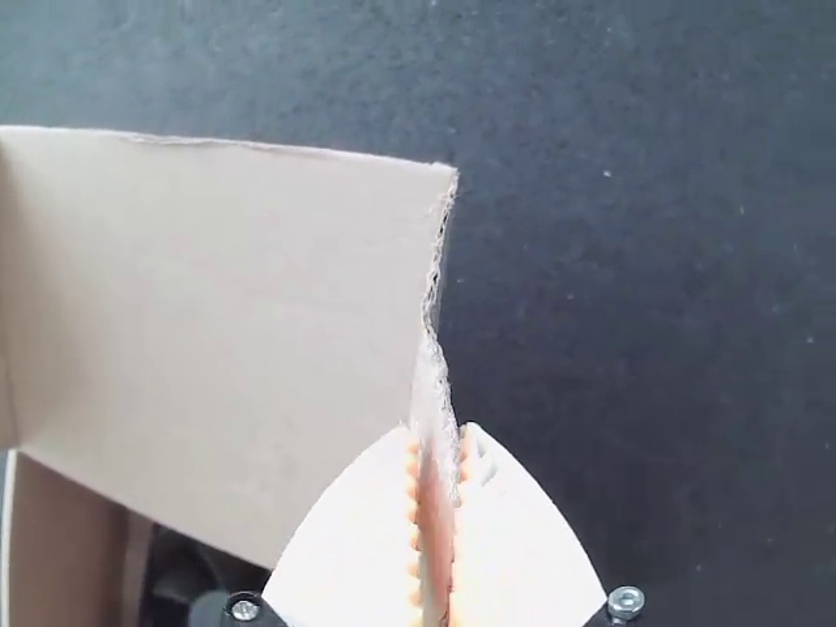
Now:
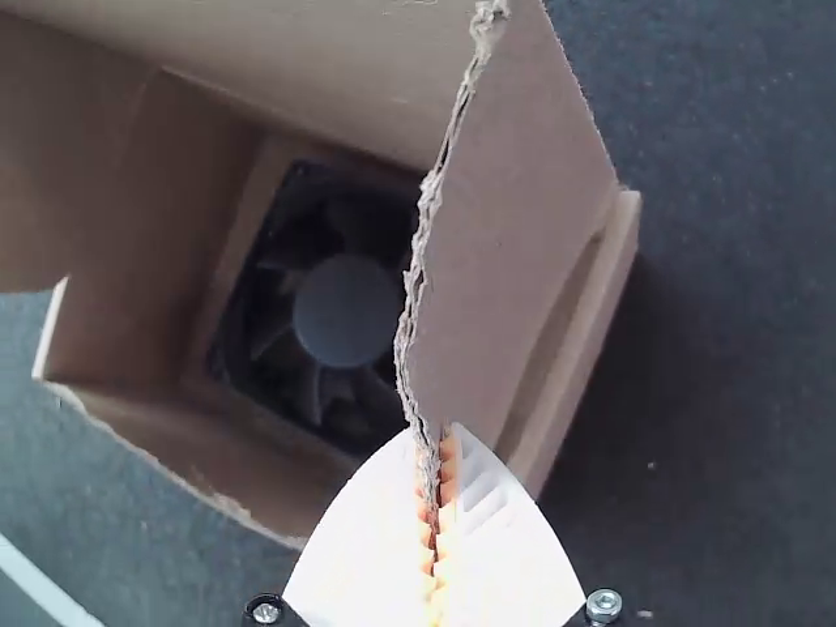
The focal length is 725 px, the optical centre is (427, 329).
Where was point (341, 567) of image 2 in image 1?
moved
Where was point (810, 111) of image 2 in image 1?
[670, 428]
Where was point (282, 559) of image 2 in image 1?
out of view
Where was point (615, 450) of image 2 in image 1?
out of view
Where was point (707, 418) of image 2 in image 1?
out of view
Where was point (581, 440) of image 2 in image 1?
out of view
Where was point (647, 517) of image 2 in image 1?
out of view
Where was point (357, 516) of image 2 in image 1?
moved
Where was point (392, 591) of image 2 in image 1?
moved
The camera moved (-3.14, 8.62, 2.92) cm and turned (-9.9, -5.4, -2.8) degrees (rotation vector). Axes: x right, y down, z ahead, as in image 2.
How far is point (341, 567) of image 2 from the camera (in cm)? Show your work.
Match in image 1: it moved, so can't triangulate
Depth: about 10.8 cm
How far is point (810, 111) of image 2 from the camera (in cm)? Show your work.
Match in image 1: (670, 428)
Lens distortion: too large to triangulate
Depth: about 23.7 cm
